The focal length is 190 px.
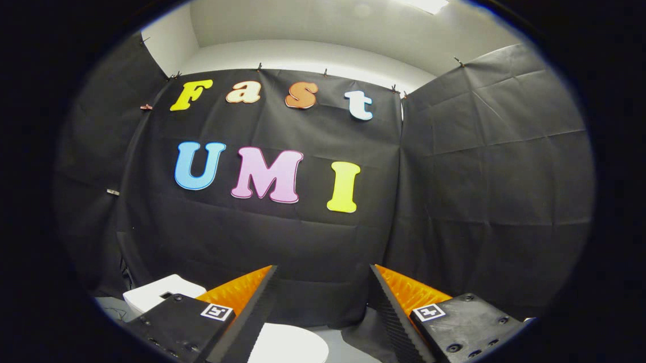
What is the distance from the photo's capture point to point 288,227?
89.8cm

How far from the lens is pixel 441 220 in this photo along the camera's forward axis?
752 millimetres

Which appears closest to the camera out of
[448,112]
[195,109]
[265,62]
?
[448,112]

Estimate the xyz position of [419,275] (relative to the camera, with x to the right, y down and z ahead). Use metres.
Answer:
(0.489, 0.540, 0.741)

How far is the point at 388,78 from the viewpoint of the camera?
1409mm

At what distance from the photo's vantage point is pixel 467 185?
670 millimetres

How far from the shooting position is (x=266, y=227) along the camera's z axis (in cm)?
87.9

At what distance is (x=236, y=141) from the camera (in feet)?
3.125

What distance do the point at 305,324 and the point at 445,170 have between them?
1274 mm

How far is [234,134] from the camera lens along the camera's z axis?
3.146 feet

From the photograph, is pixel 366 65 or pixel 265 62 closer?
pixel 265 62

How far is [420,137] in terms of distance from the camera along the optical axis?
1003 mm

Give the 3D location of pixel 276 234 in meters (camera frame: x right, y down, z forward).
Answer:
(-0.232, 0.301, 0.879)

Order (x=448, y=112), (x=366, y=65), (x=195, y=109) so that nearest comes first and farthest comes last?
(x=448, y=112)
(x=195, y=109)
(x=366, y=65)

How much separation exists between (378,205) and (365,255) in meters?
0.337

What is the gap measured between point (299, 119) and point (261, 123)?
0.727 ft

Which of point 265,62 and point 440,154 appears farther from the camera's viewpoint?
point 265,62

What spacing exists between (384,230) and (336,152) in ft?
1.914

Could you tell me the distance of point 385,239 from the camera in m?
0.996

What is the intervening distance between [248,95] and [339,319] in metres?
1.736

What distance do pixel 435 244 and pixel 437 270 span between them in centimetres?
14.8

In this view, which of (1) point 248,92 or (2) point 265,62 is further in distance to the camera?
(2) point 265,62

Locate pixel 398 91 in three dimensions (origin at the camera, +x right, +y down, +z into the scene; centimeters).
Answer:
(60.2, -84.8, 126.1)
